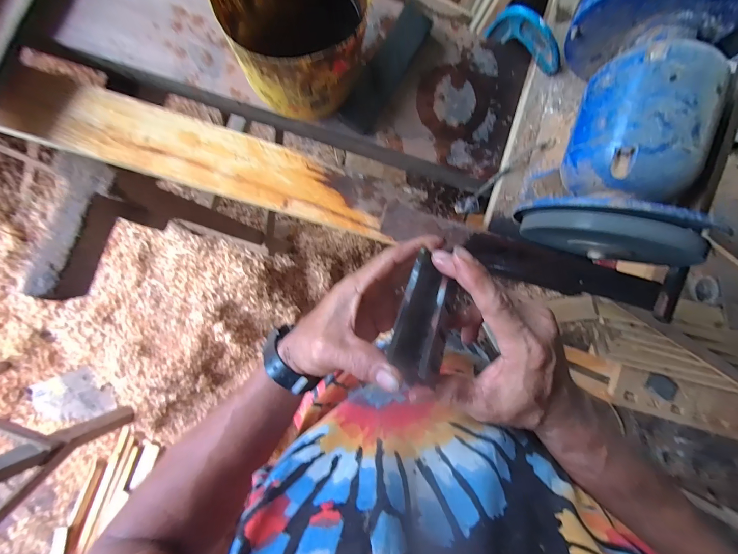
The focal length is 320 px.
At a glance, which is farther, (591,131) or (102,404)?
(102,404)

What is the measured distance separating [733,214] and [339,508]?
1.602 m

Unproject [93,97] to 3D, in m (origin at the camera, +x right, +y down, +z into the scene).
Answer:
(-0.414, -0.270, 0.478)

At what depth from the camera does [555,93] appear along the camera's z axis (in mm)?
513

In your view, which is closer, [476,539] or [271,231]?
[476,539]

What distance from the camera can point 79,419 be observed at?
3.912ft

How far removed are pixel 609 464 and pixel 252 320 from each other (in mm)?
1115

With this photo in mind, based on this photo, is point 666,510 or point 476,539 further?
point 666,510

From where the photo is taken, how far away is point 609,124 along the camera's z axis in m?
0.368

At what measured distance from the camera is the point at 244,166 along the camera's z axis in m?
0.510

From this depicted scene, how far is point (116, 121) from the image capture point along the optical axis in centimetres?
48.2

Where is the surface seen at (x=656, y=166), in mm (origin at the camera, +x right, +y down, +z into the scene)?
(314, -120, 346)

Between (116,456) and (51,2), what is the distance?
4.599ft

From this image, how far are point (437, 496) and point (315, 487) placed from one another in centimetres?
8.1

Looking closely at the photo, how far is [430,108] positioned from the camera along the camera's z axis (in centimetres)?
51.2

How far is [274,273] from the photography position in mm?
1122

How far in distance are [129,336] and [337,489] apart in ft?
3.982

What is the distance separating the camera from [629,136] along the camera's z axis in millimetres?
354

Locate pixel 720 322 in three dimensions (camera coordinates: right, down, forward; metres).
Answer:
(1.062, 0.136, 0.957)

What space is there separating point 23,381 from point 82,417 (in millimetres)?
243

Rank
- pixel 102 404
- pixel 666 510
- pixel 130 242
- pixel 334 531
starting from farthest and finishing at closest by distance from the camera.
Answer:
1. pixel 102 404
2. pixel 130 242
3. pixel 666 510
4. pixel 334 531

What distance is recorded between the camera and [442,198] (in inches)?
54.51

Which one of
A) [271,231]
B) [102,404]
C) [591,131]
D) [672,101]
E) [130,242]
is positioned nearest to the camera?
[672,101]
